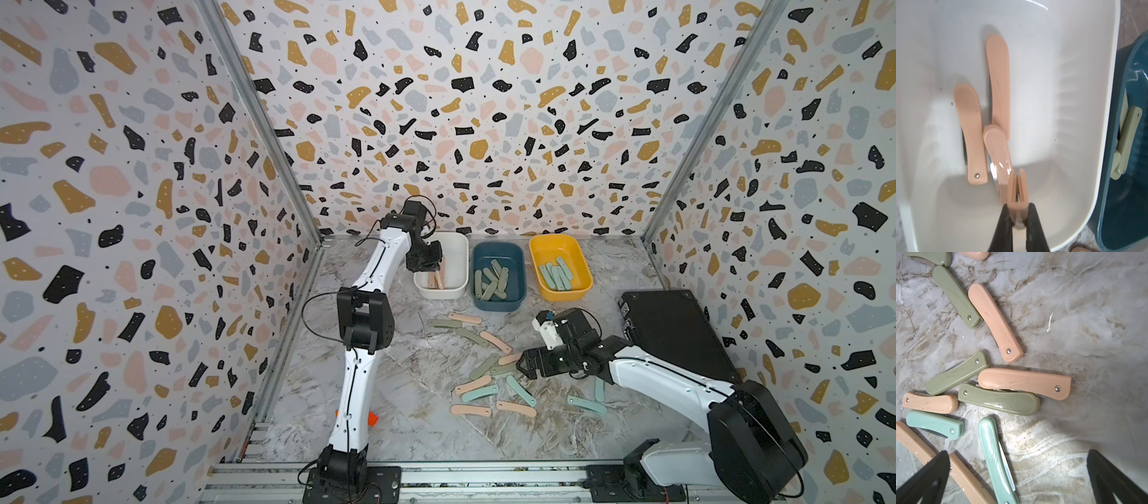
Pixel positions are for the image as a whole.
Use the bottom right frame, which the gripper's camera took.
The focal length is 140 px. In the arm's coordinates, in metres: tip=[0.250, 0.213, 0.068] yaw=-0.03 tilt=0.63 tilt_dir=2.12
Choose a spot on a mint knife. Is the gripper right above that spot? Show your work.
Mint knife: at (994, 459)
Spot straight below the gripper: (1039, 433)
Error right in the image ≈ -0.046 m
Error up in the image ≈ -0.028 m
Image right, in the arm's axes = (cos(yaw), sin(yaw)) = (cos(-0.03), sin(-0.03)) = (1.000, -0.030)
Image up, in the arm's axes = (-sin(yaw), cos(yaw)) = (0.030, 1.000)
Move = error right × image right + error up × image up = -0.046 × (1.000, -0.030) + (-0.028) × (0.030, 1.000) = (-0.047, -0.027) m
Goal = tip + move = (0.250, 0.213) + (-0.047, -0.027) = (0.203, 0.186) m
Length of the move = √((-0.047)² + (-0.027)²) = 0.054 m
Lined up (within 0.02 m)? 0.054 ≥ 0.02, so no
